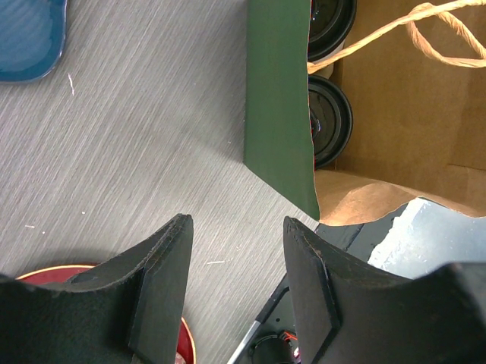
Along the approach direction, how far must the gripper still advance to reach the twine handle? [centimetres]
8 centimeters
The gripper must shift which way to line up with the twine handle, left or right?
Right
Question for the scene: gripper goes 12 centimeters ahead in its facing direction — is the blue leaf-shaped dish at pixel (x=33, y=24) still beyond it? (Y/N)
Y
